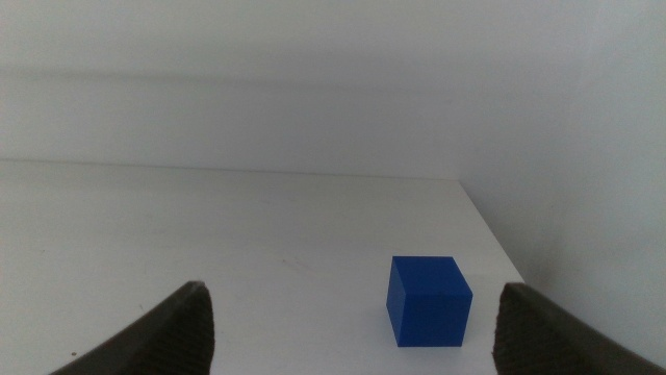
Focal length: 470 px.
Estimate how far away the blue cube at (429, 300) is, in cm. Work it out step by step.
Physical size ≈ 6.7 cm
Endpoints: (429, 256), (429, 346)
Apparent size = 346 − 256 = 90 px
Depth = focal length × physical size / apparent size = 470 × 6.7 / 90 = 35.0 cm
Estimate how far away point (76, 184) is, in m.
0.59
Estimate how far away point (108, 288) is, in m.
0.41
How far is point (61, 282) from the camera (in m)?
0.41
